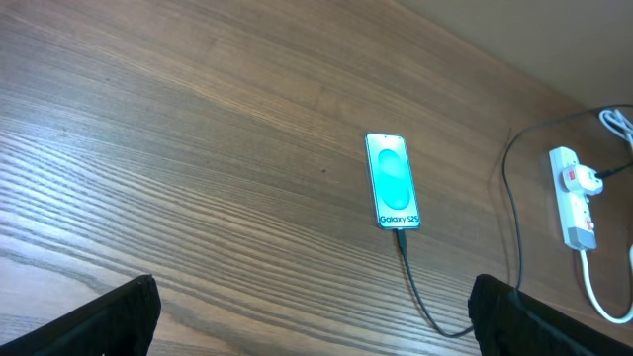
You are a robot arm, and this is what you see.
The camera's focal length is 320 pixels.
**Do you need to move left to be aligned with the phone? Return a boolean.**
False

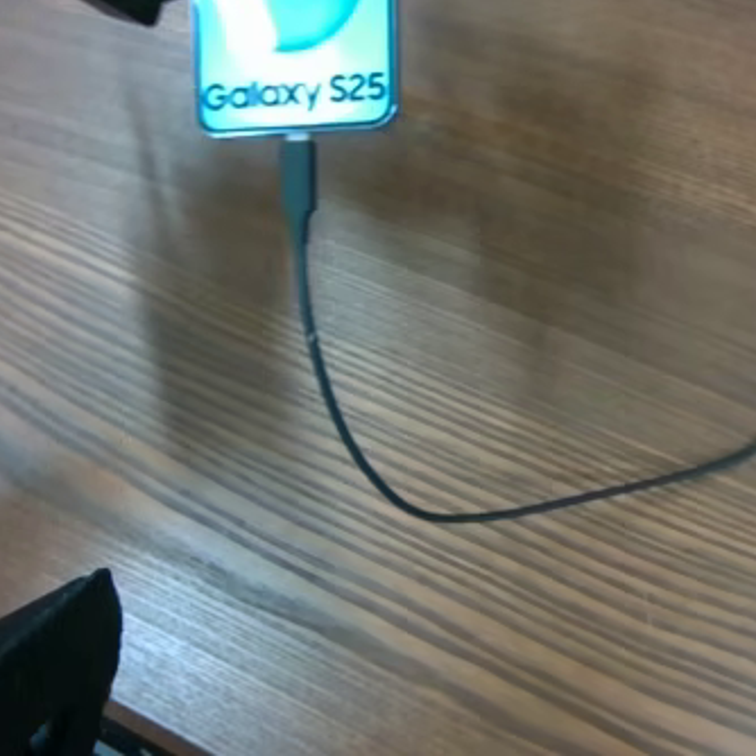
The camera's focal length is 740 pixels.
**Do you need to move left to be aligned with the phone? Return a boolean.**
True

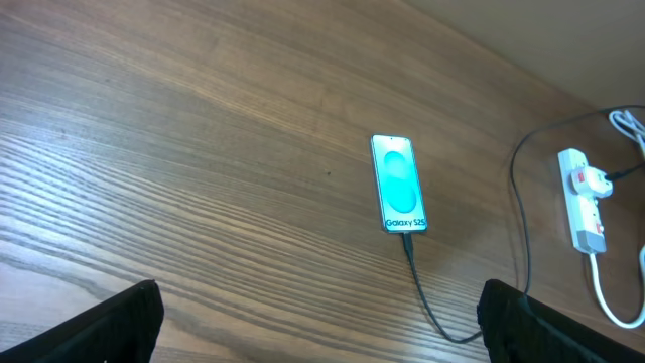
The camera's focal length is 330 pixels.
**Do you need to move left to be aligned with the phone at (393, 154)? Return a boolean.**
False

